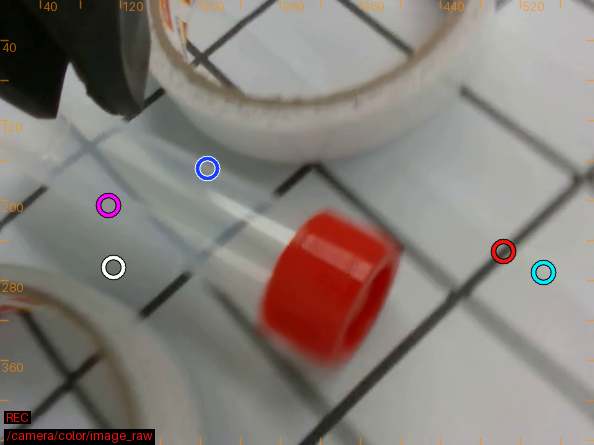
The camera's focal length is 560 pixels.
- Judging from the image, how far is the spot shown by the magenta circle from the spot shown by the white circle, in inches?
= 0.7
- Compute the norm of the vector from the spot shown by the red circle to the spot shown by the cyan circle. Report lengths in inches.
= 0.3
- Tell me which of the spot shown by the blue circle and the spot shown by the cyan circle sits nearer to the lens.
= spot shown by the cyan circle
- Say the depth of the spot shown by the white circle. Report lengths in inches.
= 5.5
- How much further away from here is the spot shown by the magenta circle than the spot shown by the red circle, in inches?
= 1.0
